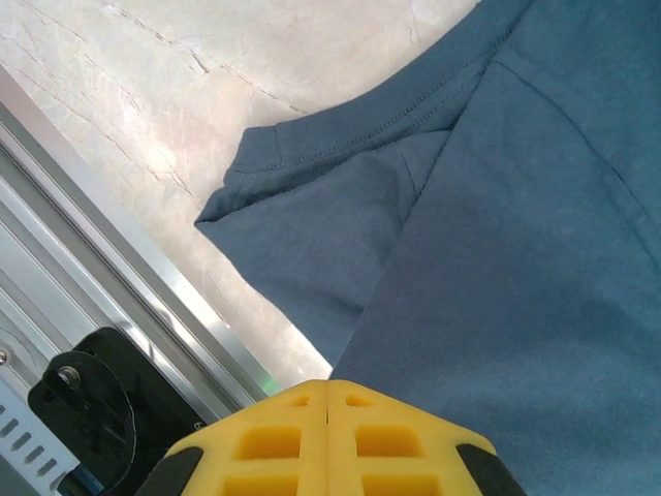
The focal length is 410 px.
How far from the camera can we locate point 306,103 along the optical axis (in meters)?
0.188

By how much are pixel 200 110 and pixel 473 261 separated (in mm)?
146

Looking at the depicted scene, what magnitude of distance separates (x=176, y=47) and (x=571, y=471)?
0.260 m

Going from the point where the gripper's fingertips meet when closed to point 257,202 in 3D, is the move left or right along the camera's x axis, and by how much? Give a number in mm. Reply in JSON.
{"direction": "left", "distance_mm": 32}

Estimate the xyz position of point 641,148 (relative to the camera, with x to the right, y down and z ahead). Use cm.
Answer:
(13.7, -4.4, 17.3)

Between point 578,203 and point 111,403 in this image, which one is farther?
point 111,403

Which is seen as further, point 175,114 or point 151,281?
point 151,281

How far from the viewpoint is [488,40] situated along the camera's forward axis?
0.570 ft

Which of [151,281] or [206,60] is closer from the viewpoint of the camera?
[206,60]

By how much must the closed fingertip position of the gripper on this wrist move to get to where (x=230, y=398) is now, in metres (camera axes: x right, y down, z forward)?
(-0.056, 0.052, 0.145)

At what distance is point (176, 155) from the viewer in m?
0.200

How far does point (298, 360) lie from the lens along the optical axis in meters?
0.211

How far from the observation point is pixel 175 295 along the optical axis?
0.728ft

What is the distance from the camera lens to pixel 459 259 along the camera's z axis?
0.180 metres

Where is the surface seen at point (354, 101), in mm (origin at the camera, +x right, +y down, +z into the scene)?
(14, -67, 184)

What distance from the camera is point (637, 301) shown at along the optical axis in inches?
7.04

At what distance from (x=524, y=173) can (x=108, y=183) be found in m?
0.202

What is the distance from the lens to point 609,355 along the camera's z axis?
174mm

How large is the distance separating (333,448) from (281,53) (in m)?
0.174

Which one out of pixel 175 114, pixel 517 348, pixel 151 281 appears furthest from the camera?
pixel 151 281

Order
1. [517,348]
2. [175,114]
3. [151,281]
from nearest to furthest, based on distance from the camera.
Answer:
[517,348]
[175,114]
[151,281]

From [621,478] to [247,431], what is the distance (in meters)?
0.186

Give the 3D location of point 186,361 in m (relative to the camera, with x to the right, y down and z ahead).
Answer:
(-0.079, 0.064, 0.231)

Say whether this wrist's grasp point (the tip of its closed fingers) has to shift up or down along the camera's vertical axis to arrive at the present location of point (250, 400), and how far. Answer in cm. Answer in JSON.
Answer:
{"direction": "down", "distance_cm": 5.3}

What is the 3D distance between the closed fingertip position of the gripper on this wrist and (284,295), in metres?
0.109

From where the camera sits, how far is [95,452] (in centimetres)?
23.2

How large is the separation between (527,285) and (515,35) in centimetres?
10.9
